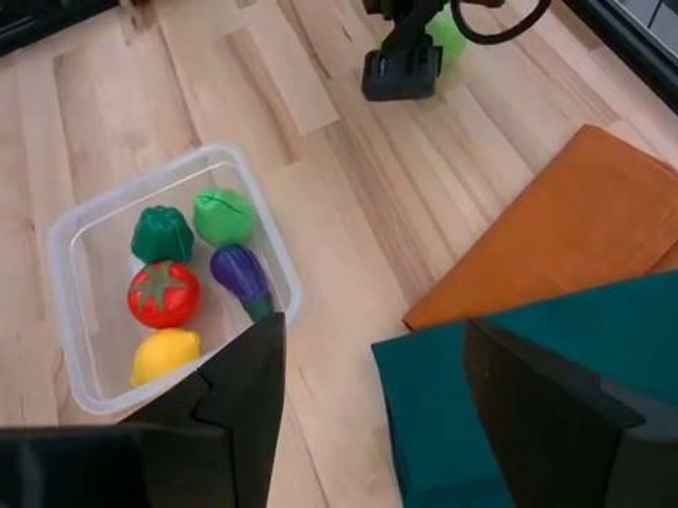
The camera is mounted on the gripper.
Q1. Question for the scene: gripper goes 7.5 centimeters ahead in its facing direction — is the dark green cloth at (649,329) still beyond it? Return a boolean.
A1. True

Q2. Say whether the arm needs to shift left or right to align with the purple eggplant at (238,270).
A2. Left.

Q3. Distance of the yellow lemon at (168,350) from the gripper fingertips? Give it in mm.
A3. 261 millimeters.

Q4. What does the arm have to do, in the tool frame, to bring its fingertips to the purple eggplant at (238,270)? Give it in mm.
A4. Left 80 millimeters, then down 78 millimeters, then forward 235 millimeters.

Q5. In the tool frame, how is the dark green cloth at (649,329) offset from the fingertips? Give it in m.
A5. Right 0.205 meters, then down 0.096 meters, then forward 0.174 meters.

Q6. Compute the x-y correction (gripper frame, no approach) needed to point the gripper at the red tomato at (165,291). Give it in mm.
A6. Left 131 millimeters, then down 88 millimeters.

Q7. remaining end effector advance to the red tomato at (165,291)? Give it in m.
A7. 0.217 meters.

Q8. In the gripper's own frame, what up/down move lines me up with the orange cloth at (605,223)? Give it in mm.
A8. Down 41 millimeters.

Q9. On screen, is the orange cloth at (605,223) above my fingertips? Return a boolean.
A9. True.

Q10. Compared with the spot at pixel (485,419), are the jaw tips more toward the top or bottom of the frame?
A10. Top.

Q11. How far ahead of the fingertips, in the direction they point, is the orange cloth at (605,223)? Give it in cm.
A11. 24.0 centimeters.

